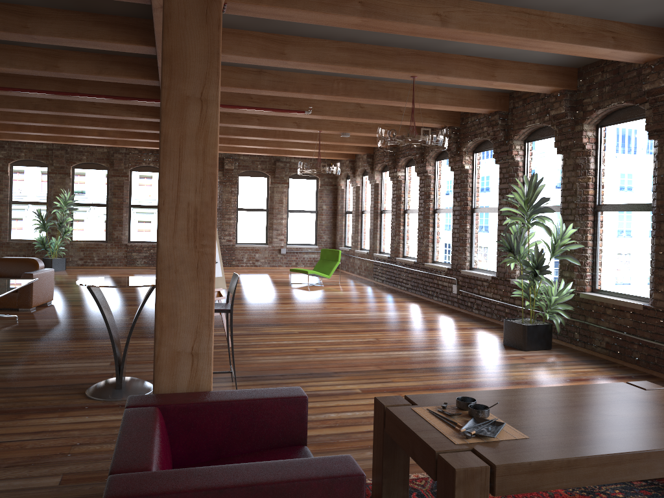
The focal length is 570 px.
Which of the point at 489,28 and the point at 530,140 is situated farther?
the point at 530,140

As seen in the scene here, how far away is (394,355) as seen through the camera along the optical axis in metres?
6.32

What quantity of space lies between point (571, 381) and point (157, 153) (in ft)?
42.8

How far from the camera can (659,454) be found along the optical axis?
7.88 feet

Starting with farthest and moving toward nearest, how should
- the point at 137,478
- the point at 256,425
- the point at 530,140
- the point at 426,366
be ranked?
the point at 530,140 > the point at 426,366 > the point at 256,425 > the point at 137,478

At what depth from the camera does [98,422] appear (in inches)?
159

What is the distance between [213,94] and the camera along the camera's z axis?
9.61 feet

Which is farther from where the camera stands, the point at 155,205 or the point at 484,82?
the point at 155,205

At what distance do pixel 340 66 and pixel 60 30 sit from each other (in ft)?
9.06

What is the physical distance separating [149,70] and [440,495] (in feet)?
20.3

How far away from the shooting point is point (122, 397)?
179 inches

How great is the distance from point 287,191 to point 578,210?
1099 cm

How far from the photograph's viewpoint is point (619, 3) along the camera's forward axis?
4910 mm

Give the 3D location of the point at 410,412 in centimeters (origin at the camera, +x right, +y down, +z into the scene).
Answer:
(38, 92, 278)

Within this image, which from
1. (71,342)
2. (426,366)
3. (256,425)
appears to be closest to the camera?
(256,425)

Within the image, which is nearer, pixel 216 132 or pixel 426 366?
pixel 216 132

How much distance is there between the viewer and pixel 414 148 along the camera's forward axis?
272 inches

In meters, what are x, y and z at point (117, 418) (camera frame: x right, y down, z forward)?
(-1.54, 1.41, 4.14)

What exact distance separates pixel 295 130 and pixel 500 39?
5.94 m

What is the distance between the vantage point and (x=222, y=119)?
10157 millimetres

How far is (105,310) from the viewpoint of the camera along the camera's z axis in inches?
183

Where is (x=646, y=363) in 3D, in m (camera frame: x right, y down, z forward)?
(3.22, 1.44, 5.88)

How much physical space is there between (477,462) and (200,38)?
2333 millimetres
